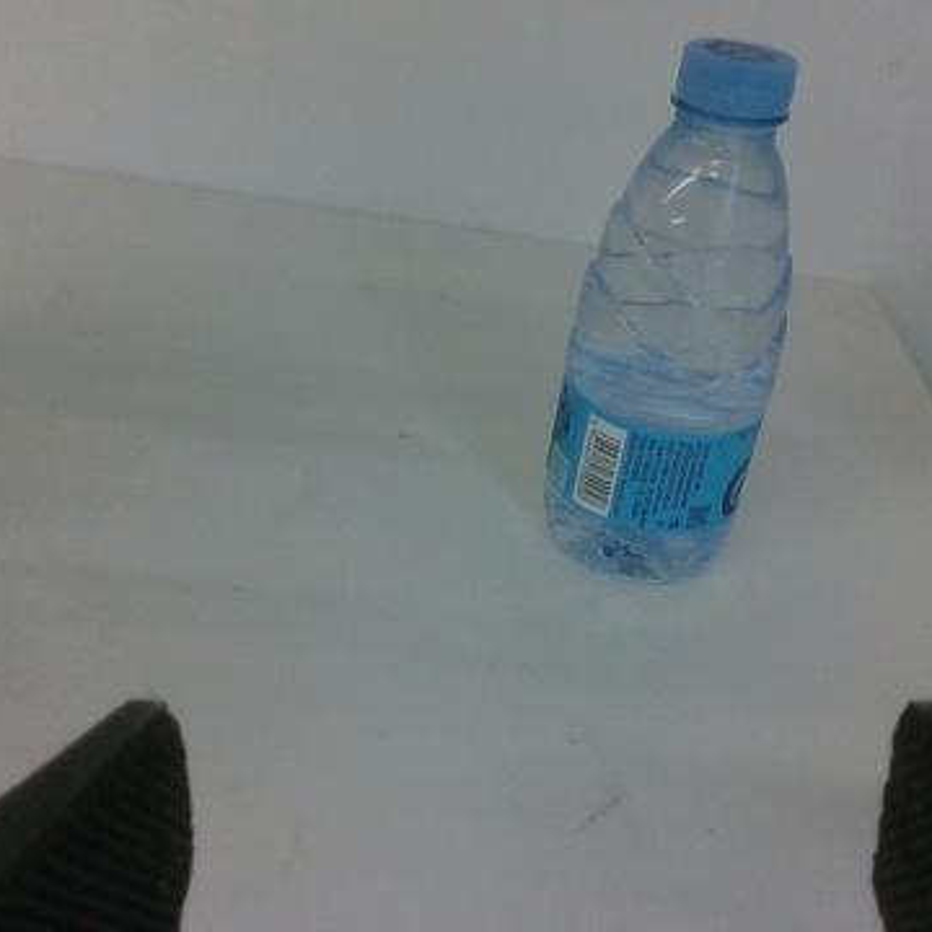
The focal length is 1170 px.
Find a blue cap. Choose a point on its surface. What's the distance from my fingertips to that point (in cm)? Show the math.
Where the fingertips would meet: at (546, 775), depth ~ 11.9 cm
Blue cap: at (736, 76), depth ~ 30.6 cm
Ahead = object depth - fingertip depth = 30.6 - 11.9 = 18.7 cm
Right of the fingertips ~ 6.0 cm
Down from the fingertips ~ -13.2 cm
Total distance = sqrt(ahead**2 + right**2 + down**2) = sqrt(18.7**2 + 6.0**2 + (-13.2)**2) = 23.7 cm
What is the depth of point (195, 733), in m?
0.31
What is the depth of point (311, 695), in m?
0.33
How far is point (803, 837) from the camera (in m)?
0.31
